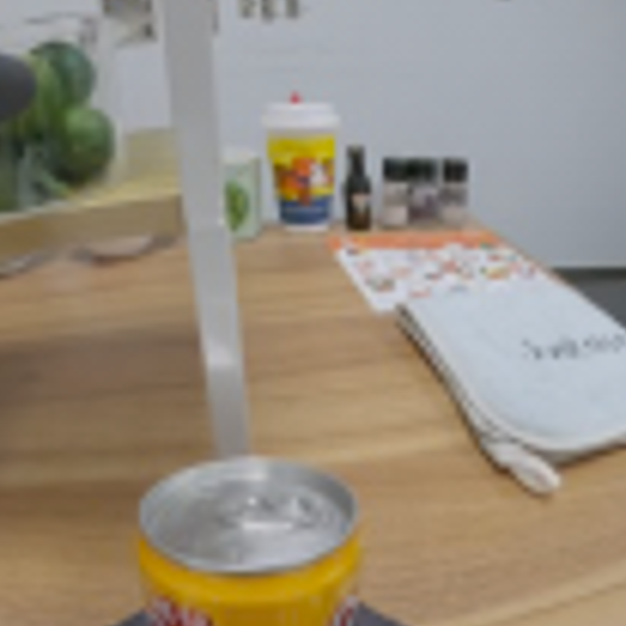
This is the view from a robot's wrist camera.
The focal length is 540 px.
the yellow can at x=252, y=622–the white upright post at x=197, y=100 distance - 11.9 centimeters
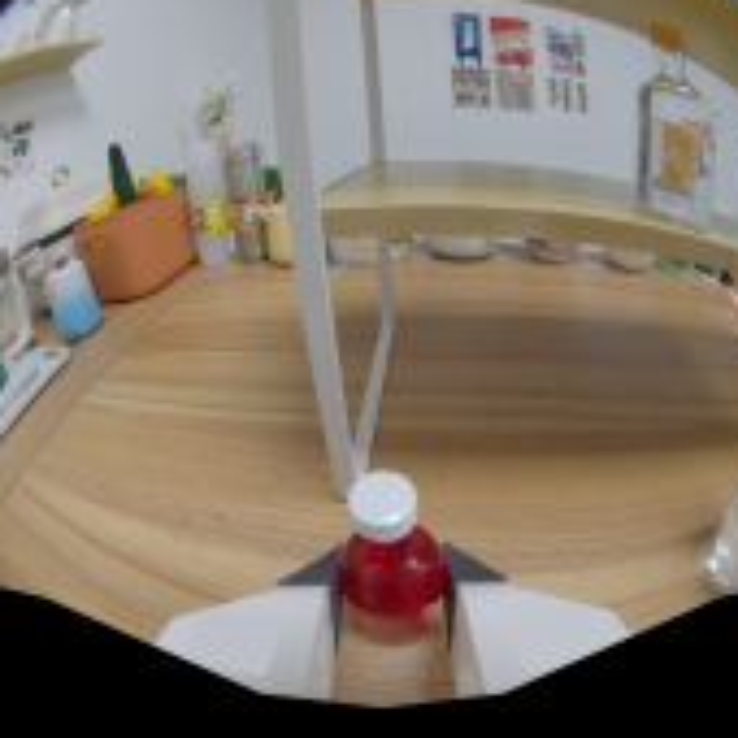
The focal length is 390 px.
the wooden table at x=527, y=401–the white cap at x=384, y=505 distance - 20.7 centimeters
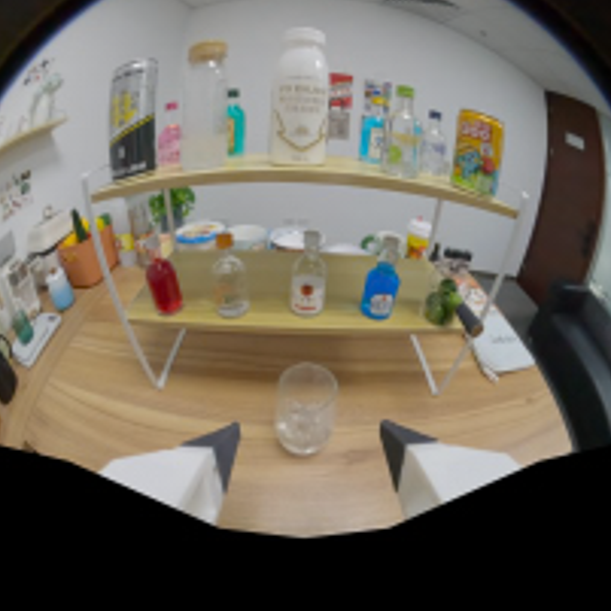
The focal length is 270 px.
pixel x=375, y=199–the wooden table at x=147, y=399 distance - 205.3 centimeters
